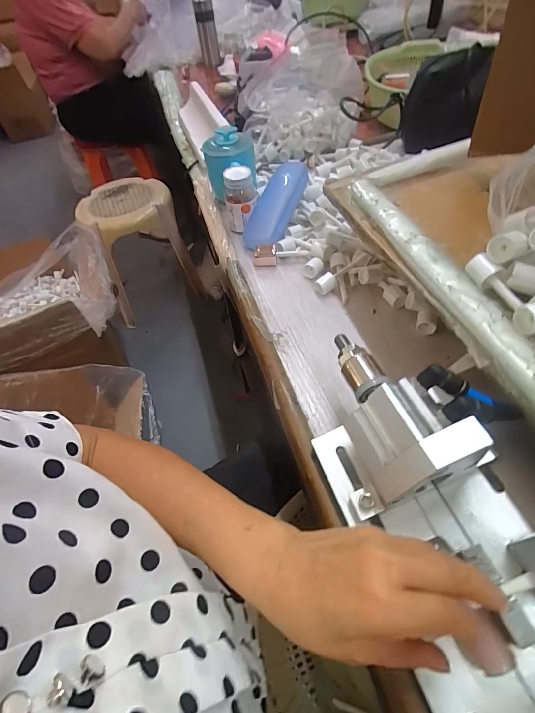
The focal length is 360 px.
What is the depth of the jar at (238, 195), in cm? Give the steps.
Edges: (235, 165), (240, 234)
Real span ~ 9.9 cm
Apparent span = sqrt((240 - 235)**2 + (234 - 165)**2) = 69 px
Depth = focal length * real span / apparent span = 360 * 9.9 / 69 = 51.7 cm
